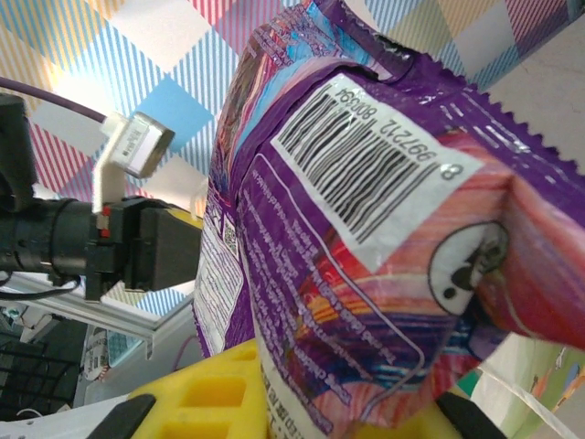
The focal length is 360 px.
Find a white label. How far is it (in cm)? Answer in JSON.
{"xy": [377, 174], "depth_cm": 5.0}
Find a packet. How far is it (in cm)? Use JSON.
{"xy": [393, 228], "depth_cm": 4.7}
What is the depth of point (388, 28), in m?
0.52
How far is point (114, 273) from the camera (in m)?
0.24
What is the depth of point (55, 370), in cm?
248.7
